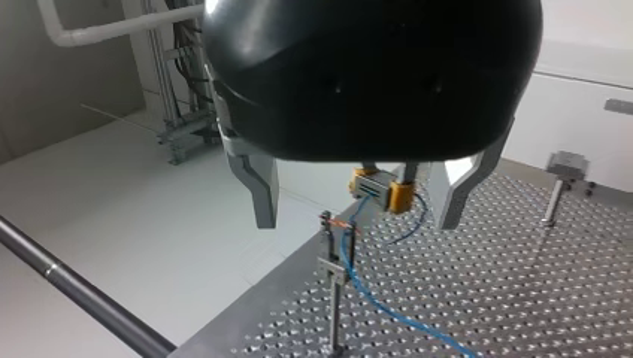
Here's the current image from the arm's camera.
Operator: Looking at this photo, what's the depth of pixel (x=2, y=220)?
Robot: That's 69.3 cm.
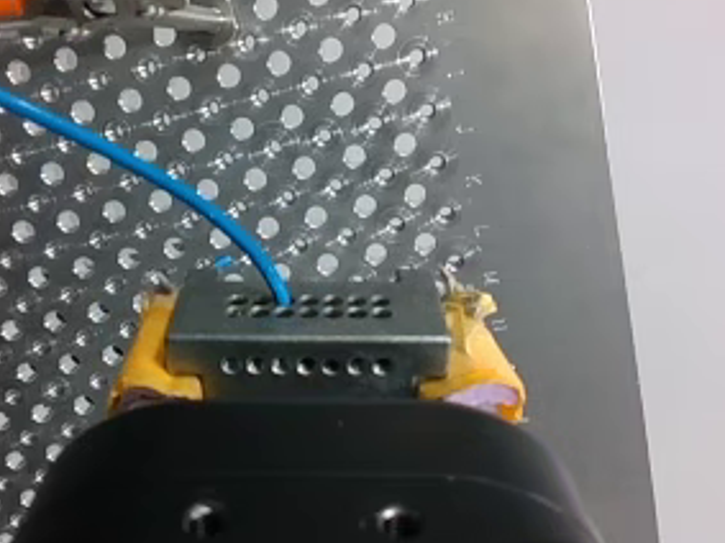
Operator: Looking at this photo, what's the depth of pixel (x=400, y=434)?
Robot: That's 8.7 cm.
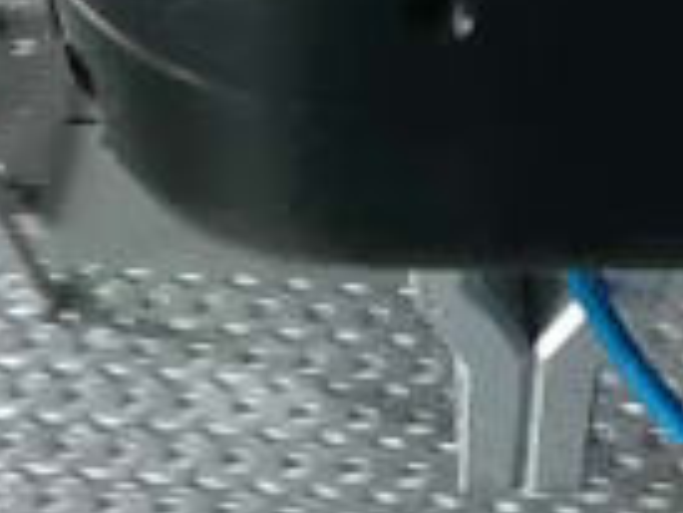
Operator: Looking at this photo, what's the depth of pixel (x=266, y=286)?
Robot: That's 54.3 cm.
